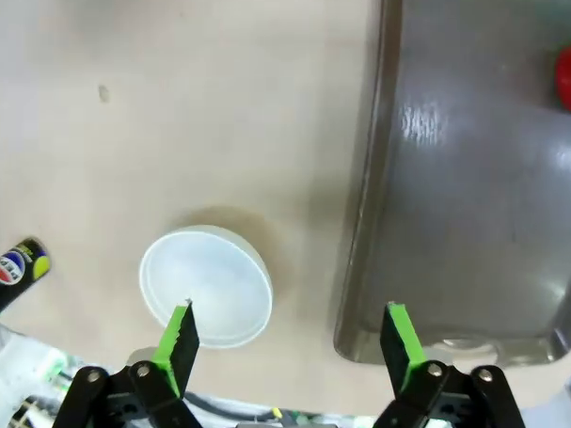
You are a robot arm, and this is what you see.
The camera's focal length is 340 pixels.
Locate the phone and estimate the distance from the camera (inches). This photo doesn't show any phone.
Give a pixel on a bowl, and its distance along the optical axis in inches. (205, 286), 12.6 in
